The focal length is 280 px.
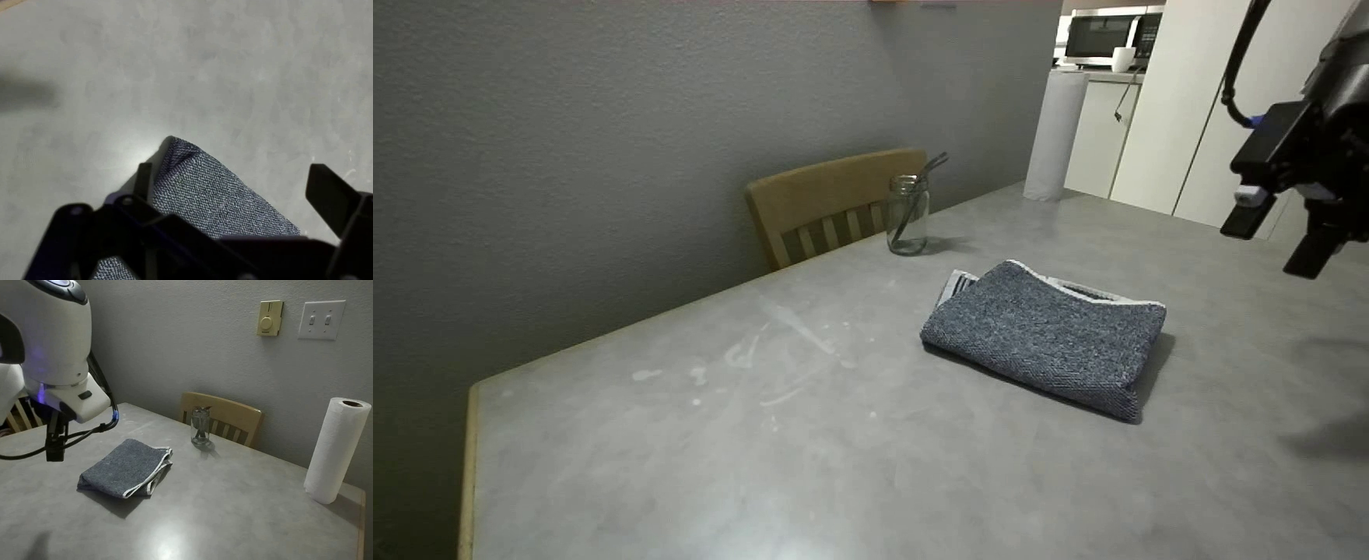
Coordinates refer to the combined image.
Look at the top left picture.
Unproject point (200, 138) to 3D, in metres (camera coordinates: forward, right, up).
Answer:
(0.380, 0.019, 0.002)

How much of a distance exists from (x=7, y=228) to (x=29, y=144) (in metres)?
0.084

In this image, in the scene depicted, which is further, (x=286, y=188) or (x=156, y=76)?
(x=286, y=188)

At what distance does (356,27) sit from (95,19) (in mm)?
482

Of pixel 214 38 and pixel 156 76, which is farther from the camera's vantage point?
pixel 214 38

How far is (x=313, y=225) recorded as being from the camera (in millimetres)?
517

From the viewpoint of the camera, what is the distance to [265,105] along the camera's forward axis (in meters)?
0.435

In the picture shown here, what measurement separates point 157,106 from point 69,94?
0.329ft

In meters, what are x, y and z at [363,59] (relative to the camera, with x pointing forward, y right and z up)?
(0.557, 0.340, 0.156)

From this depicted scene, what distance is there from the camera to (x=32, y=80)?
10.73 inches

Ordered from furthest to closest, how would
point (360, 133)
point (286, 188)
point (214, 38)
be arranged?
point (360, 133)
point (286, 188)
point (214, 38)

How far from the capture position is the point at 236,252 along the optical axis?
0.079 m

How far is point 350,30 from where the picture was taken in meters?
0.529

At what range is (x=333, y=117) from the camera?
1.709ft

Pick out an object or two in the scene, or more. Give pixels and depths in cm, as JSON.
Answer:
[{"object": "towel", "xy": [217, 194], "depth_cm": 37.0}]

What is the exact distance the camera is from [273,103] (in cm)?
44.3

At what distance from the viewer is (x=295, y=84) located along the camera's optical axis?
0.465 metres

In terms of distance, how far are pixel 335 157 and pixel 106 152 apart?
16.73 inches
